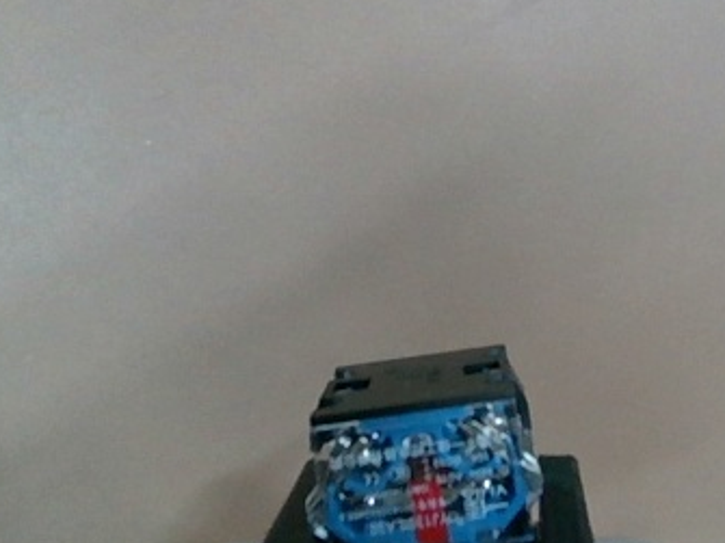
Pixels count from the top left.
Camera distance of the spot at (407, 3), in centimeters? A rough figure will do.
Answer:
44 cm.
What depth does the camera see the spot at (433, 267) at, in centimeters? A rough figure will do.
Answer:
49 cm.
What depth does the camera see the spot at (702, 94) at, in centimeters? A rough figure will do.
Answer:
43 cm.
How much distance separates the camera from the spot at (613, 479), in centimeters? A rough figure will do.
Answer:
52 cm.
For the log: distance between the spot at (702, 94) and the spot at (433, 267), in centimeters? A rough figure will do.
Answer:
18 cm.
